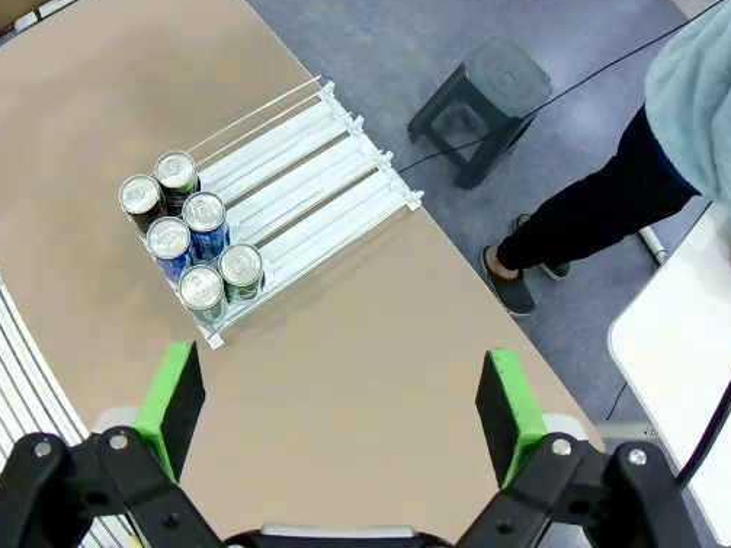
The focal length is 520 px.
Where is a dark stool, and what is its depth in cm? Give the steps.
Pixel: (499, 82)
Edge pixels: (448, 80), (514, 140)
Size in the image = √((514 − 448)² + (140 − 80)²) = 89 px
Actual size ≈ 28.4 cm
Distance = focal length × actual size / size in the image = 520 × 28.4 / 89 = 165.9 cm
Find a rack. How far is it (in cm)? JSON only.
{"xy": [305, 185], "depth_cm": 78.6}
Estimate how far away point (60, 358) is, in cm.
65.0
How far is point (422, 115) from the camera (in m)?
1.785
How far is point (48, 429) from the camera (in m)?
0.728
